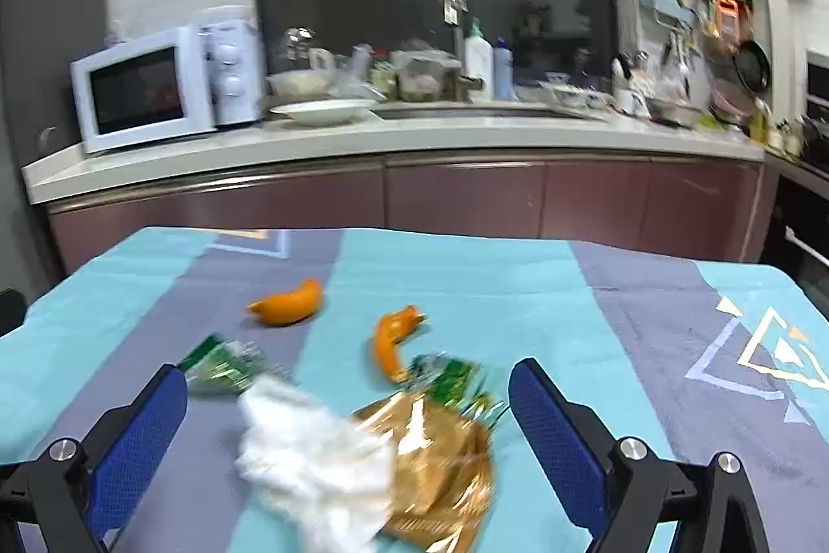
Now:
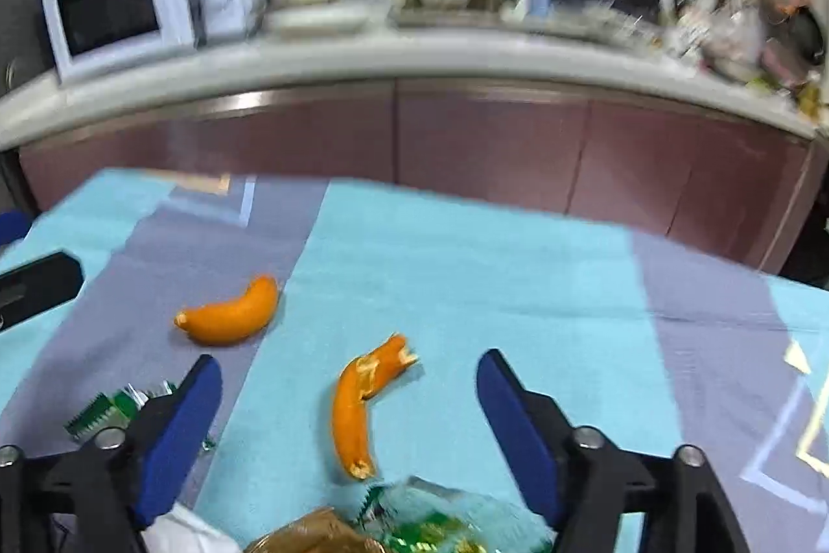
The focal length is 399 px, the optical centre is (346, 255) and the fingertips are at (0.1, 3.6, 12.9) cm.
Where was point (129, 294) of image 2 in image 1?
[198, 302]
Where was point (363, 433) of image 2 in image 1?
[397, 361]
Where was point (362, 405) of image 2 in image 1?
[393, 346]
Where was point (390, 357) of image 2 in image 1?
[408, 316]
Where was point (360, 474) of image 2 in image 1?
[398, 380]
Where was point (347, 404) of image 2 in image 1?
[384, 341]
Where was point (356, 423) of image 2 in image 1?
[392, 354]
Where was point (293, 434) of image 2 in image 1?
[346, 368]
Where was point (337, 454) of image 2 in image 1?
[381, 371]
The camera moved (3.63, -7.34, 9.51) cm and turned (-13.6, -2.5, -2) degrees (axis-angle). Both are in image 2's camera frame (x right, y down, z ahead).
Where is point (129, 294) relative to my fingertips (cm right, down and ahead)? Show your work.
Match in image 1: (198, 302)
Lens distortion: large, but it has little effect on this depth
With the camera's turn undone = (198, 302) rotated by (13.6, 2.5, 2) degrees = (217, 202)
Parallax in y = 202 - 294 = -92 px
Pixels from centre = 202 - 255 = -53 px
Depth = (focal length · move down - pixels from centre · move ahead) / parallax = (399 · (-7.34) - (-53) · 9.51) / (-92) = (-2928.66 - (-504.03)) / (-92) = -2424.63 / (-92) = 26.4 cm
Right of the camera ≈ -16.1 cm
Down from the camera ≈ 2.9 cm
From the fingertips = (right, down, depth) - fingertips = (-16.1, 2.9, 26.4) - (0.1, 3.6, 12.9) = (-16.2, -0.7, 13.5) cm
If I closed now, would that point be between the fingertips? no
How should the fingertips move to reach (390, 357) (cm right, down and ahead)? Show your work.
Match in image 1: (408, 316)
Lens distortion: small
With the camera's turn undone = (408, 316) rotated by (13.6, 2.5, 2) degrees = (425, 223)
Parallax in y = 223 - 357 = -134 px
Pixels from centre = 223 - 255 = -32 px
Depth = (focal length · move down - pixels from centre · move ahead) / parallax = (399 · (-7.34) - (-32) · 9.51) / (-134) = (-2928.66 - (-304.32)) / (-134) = -2624.34 / (-134) = 19.6 cm
Right of the camera = (x - centre x) · depth / focal length = (390 - 346) · 19.6 / 399 = 2.2 cm
Down from the camera = (y - centre y) · depth / focal length = (357 - 255) · 19.6 / 399 = 5.0 cm
From the fingertips = (right, down, depth) - fingertips = (2.2, 5.0, 19.6) - (0.1, 3.6, 12.9) = (2.1, 1.4, 6.7) cm
If I closed now, would that point be between the fingertips? no
